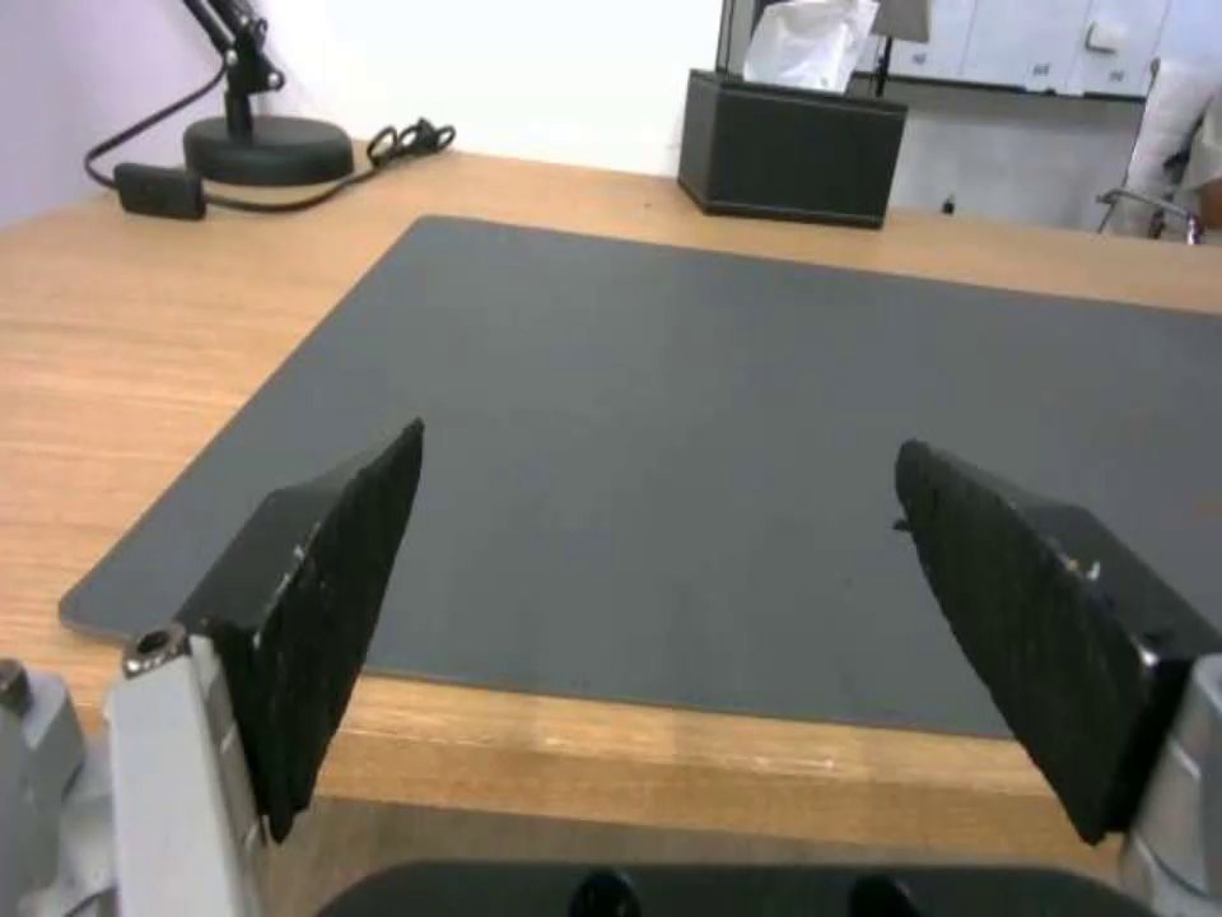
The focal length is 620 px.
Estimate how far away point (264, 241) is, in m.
0.444
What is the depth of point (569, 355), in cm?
34.9
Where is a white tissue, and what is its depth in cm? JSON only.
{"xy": [808, 42], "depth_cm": 62.2}
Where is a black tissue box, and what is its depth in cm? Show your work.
Pixel: (770, 150)
Opposite edges: (682, 136), (893, 173)
Size in the image = sqrt((893 - 682)^2 + (173 - 136)^2) = 214 px
Physical size: about 22.0 cm
Depth = focal length * physical size / size in the image = 620 * 22.0 / 214 = 63.7 cm
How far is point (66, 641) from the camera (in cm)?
17.9
